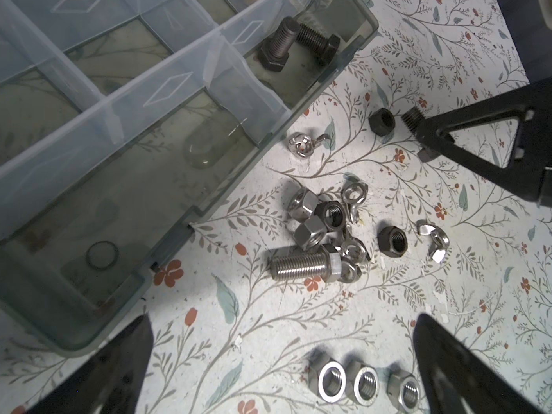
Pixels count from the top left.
### How far must the arm move sideways so the gripper is aligned with the silver screw at (300,265)?
13 millimeters right

### What distance separates the silver screw at (300,265) from the camera?
184 millimeters

